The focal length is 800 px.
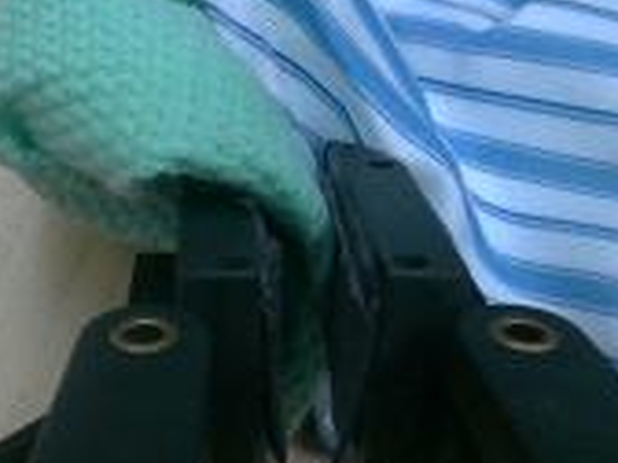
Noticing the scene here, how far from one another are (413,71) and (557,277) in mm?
37

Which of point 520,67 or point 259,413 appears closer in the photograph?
point 259,413

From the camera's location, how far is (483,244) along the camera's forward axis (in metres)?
0.11

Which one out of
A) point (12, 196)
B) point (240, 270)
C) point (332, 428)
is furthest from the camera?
point (12, 196)

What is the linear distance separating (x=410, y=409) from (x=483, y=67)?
62mm

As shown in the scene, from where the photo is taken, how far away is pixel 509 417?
0.06 metres

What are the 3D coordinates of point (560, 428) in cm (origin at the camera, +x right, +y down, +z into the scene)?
(1.9, 1.5, 6.3)

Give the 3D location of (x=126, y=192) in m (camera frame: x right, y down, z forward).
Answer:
(-0.022, -0.005, 0.093)

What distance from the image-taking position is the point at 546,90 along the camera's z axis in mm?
121

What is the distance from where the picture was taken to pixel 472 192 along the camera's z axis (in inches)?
4.66

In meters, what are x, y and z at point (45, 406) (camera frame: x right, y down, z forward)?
(-0.037, 0.025, 0.109)

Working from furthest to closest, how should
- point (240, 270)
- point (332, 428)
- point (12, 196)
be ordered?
1. point (12, 196)
2. point (332, 428)
3. point (240, 270)

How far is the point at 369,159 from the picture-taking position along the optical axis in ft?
0.34

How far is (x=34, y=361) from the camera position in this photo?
11.1 cm

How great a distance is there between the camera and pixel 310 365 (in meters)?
0.10

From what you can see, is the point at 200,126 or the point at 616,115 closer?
the point at 200,126

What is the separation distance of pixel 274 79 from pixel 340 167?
0.02 meters

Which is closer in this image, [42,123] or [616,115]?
[42,123]

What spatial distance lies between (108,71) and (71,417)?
42mm

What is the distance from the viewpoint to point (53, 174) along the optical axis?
96mm

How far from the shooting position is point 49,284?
0.12m

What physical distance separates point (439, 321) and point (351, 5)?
2.09 inches

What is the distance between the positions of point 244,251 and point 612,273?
0.179 ft
